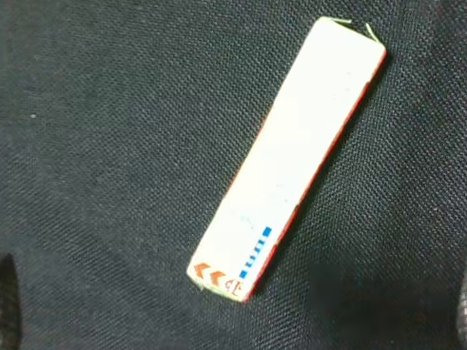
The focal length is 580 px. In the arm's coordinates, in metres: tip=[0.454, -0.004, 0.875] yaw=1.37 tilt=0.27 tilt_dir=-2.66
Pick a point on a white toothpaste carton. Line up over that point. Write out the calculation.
White toothpaste carton: pixel (338, 61)
Spot straight below the gripper: (267, 159)
Error right in the image ~ 0.026 m
Error up in the image ~ 0.041 m
Image right, in the arm's axes = (cos(yaw), sin(yaw)) = (cos(1.37), sin(1.37)) = (0.199, 0.980)
Image up, in the arm's axes = (-sin(yaw), cos(yaw)) = (-0.980, 0.199)
Move = error right * image right + error up * image up = 0.026 * (0.199, 0.980) + 0.041 * (-0.980, 0.199) = (-0.035, 0.034) m
New position = tip + move = (0.454, -0.004) + (-0.035, 0.034) = (0.419, 0.030) m
Distance to move = sqrt((-0.035)**2 + 0.034**2) = 0.049 m
Lined up already (within 0.02 m)? 0.049 >= 0.02, so no
